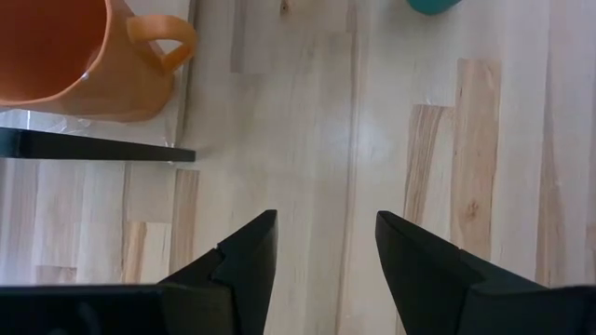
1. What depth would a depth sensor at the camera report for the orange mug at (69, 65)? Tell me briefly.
Close to 8.5 inches.
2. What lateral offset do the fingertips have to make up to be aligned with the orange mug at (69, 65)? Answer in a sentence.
It comes to 7.0 inches to the left.
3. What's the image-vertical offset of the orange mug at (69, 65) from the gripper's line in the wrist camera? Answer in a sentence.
The orange mug at (69, 65) is 2.1 inches up.
